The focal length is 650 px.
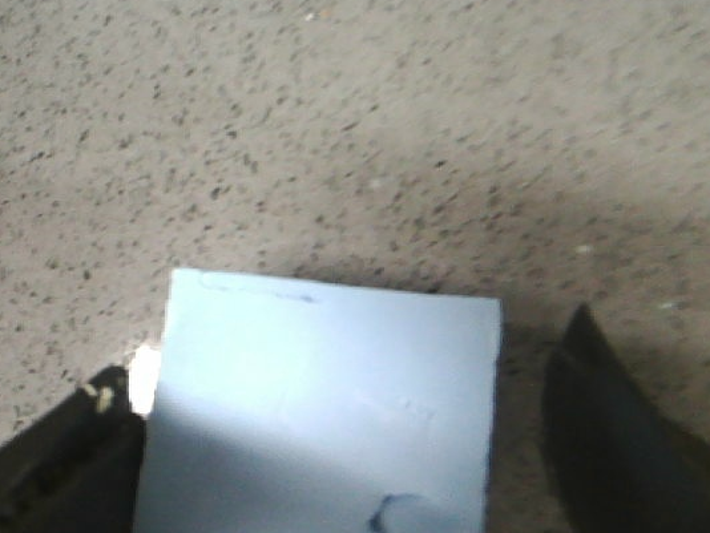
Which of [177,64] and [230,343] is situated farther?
[177,64]

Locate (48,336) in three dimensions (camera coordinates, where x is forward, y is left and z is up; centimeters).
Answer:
(18.8, 8.8, -2.0)

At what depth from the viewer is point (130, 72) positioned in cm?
19.5

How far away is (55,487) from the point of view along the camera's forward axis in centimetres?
8.6

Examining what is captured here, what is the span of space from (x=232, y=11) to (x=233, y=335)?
0.121 meters

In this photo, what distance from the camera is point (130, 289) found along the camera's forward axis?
0.187 metres

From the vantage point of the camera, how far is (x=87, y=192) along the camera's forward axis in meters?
0.192

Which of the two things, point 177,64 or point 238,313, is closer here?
point 238,313

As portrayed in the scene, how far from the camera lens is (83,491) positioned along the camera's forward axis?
0.305 feet

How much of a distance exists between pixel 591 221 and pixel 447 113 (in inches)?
1.88

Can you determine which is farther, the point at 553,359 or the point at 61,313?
the point at 61,313

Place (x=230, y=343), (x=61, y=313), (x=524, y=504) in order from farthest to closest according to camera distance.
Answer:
1. (x=61, y=313)
2. (x=524, y=504)
3. (x=230, y=343)

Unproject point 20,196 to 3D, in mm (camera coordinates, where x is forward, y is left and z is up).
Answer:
(194, 101, 21)

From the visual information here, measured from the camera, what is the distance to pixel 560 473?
114mm

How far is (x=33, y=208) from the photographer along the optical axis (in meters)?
0.193

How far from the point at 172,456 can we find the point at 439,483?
0.146 feet

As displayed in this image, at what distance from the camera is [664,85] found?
176 mm

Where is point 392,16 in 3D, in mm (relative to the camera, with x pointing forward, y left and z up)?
(188, -11, 72)

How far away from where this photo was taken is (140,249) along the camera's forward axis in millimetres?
188

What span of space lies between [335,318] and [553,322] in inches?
3.15

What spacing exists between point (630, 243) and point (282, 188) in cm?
9.4

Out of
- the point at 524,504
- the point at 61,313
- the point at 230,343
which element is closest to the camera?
the point at 230,343

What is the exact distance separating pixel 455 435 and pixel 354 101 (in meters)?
0.109
